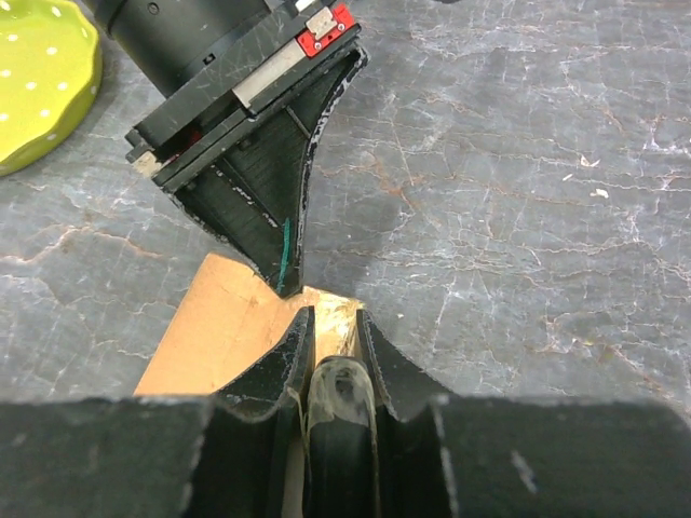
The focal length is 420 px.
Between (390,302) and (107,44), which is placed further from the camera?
(107,44)

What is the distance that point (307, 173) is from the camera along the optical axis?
186 mm

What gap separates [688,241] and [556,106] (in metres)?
0.124

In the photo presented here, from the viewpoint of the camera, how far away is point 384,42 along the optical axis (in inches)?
13.48

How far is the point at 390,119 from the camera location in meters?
0.314

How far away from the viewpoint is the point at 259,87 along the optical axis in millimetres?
151

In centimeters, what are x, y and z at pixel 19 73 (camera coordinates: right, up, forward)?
(-28.1, 16.1, 36.2)

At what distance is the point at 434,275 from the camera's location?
10.46 inches

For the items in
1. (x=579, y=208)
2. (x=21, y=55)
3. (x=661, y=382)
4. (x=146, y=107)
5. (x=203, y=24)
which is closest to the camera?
(x=203, y=24)

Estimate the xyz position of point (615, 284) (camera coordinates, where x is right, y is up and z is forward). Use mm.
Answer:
(164, -15, 252)

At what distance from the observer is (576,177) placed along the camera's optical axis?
11.04 inches

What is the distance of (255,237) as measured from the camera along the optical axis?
0.656ft

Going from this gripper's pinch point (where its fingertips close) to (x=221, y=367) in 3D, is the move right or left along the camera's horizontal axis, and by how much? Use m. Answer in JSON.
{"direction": "left", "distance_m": 0.057}

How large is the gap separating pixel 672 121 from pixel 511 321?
187 millimetres

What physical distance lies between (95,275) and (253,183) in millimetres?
176

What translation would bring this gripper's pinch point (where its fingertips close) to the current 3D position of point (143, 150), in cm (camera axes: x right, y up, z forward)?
(-7.0, 6.0, 0.2)

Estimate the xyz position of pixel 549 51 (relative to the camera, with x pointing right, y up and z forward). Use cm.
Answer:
(15.8, 16.1, 32.2)

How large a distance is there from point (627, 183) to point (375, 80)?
19.3 centimetres

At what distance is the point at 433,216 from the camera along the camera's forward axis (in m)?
0.281

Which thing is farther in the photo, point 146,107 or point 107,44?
point 107,44

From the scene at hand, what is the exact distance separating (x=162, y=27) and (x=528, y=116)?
252 millimetres

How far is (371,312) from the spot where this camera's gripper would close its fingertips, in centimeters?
11.4

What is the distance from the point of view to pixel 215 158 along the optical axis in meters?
0.167

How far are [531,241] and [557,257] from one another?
1.8cm

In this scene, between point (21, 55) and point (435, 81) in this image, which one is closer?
point (435, 81)

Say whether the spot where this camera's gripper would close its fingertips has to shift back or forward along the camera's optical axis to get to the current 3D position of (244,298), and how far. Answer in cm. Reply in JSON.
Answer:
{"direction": "forward", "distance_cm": 7.1}

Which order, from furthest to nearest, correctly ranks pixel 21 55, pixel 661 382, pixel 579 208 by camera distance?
1. pixel 21 55
2. pixel 579 208
3. pixel 661 382
